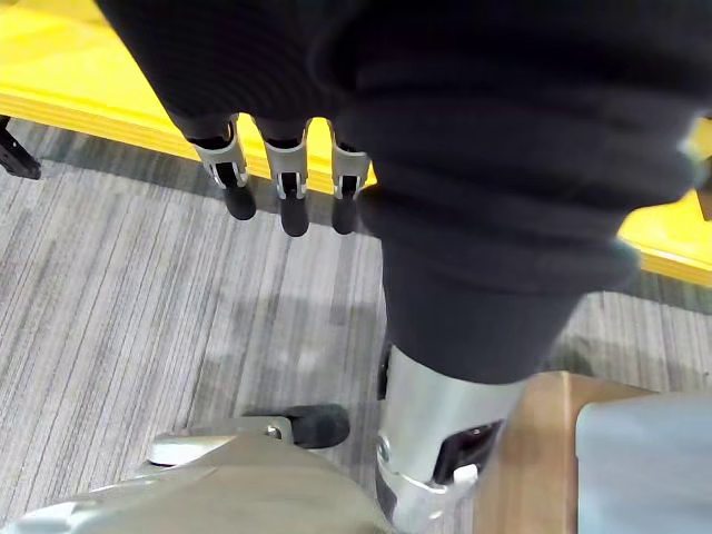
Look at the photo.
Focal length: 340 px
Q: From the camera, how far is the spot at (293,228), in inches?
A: It's 7.9 in away.
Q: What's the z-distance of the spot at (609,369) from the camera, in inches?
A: That's 27.4 in.
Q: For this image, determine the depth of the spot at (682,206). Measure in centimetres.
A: 57.3 cm or so.
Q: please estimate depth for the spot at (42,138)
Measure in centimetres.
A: I'd estimate 59.4 cm.
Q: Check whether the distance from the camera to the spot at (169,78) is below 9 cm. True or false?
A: true
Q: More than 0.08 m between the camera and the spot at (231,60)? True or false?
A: false
